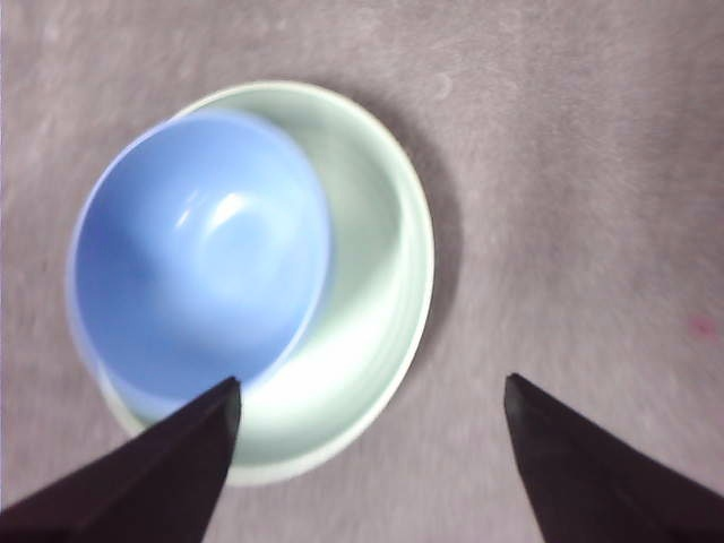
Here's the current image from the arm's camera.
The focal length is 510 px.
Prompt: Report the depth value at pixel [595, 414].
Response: 22.8 cm

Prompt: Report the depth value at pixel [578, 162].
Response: 24.9 cm

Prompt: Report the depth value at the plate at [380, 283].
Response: 26.6 cm

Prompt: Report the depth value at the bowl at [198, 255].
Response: 30.3 cm

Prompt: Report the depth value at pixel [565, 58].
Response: 26.0 cm

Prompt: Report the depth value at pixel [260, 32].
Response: 31.9 cm

